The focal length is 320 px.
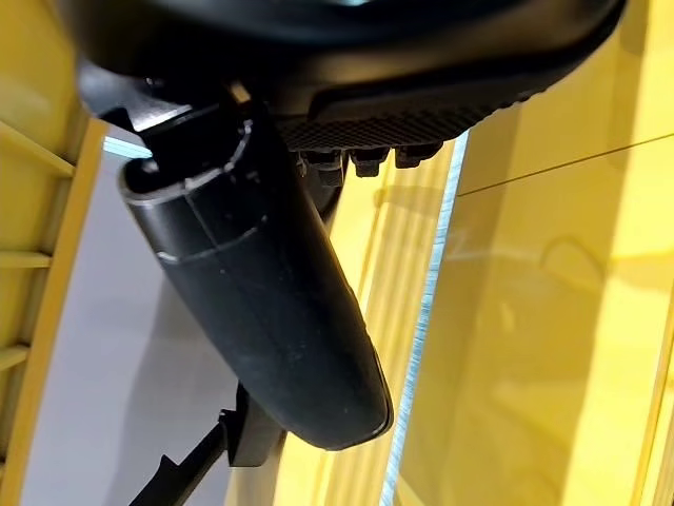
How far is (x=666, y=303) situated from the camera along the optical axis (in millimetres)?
328

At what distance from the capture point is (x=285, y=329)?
6.0cm

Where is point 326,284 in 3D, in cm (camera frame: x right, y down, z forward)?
(-0.2, 0.4, 6.2)

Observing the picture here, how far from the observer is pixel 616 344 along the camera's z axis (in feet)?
1.20

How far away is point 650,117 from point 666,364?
0.31m

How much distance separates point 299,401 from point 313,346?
0.01 m

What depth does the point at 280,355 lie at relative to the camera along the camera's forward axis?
63 mm

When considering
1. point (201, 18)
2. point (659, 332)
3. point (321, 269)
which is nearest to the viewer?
point (201, 18)

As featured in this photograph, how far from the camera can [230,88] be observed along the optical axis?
47 mm

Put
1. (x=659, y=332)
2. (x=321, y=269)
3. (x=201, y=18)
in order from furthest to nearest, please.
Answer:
(x=659, y=332), (x=321, y=269), (x=201, y=18)

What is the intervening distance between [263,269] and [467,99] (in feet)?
0.14

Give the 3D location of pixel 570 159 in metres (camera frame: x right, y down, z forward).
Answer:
(0.363, -0.162, 0.495)

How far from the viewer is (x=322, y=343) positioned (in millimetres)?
64

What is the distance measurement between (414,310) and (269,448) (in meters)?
0.21

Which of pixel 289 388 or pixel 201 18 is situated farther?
pixel 289 388

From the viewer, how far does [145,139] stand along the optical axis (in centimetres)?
4.8

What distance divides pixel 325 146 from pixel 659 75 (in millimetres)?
571

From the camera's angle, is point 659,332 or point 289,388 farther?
point 659,332

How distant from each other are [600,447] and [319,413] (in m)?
0.44

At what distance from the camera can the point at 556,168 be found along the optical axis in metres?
0.51

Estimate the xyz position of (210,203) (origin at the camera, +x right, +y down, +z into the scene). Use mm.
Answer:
(-19, -9, 48)

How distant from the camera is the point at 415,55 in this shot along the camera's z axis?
0.140 feet

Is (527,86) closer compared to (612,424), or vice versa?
(527,86)
